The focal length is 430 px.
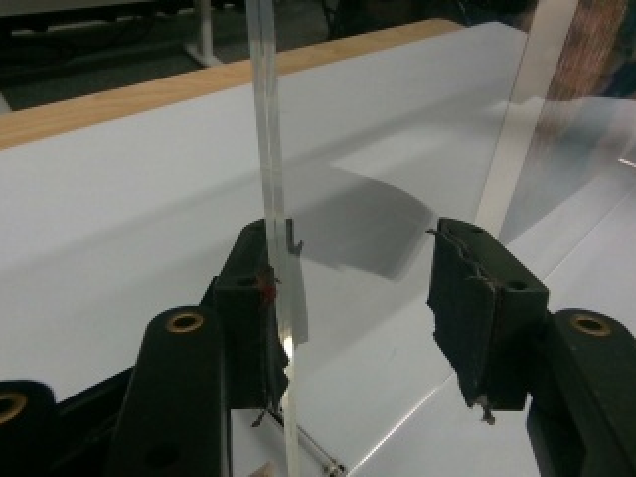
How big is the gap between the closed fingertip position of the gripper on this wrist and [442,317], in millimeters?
28

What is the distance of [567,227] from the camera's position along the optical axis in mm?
267

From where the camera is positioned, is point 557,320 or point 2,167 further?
point 2,167

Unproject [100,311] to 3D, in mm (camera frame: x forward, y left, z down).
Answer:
(189, 95, 32)

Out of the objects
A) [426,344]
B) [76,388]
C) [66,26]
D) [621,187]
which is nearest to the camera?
[76,388]

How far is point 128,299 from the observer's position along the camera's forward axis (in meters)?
0.20

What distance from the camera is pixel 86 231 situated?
22.0 centimetres

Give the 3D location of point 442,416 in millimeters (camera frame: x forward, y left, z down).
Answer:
(172, -50, 72)

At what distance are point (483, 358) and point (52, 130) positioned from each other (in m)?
0.32

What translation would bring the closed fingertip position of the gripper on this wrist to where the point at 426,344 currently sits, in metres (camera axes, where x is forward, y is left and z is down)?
(0.080, -0.037, 0.045)

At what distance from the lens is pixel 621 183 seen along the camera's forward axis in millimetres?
314

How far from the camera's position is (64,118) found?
310 mm

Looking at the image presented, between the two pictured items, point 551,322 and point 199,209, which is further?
point 199,209

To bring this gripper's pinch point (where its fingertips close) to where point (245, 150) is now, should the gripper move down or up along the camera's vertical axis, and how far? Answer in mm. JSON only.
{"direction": "up", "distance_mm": 61}

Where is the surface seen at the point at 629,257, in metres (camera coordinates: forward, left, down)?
(0.256, -0.188, 0.011)

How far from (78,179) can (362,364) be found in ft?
0.62

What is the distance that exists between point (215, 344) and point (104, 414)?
0.79 inches

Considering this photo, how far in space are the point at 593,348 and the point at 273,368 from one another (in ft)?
0.17

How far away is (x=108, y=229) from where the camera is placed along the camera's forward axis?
223mm

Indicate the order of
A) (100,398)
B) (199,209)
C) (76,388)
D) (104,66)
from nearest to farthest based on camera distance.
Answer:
(100,398) → (76,388) → (199,209) → (104,66)

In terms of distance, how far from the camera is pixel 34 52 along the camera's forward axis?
1678 mm

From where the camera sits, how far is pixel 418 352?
18.9 cm

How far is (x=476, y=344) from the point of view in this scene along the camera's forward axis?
3.12 inches

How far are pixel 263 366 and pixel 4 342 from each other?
0.496ft

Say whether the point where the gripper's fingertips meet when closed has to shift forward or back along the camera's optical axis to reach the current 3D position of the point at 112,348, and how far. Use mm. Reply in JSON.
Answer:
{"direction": "forward", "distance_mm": 65}

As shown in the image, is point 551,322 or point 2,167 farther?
point 2,167

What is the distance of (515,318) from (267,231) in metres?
0.05
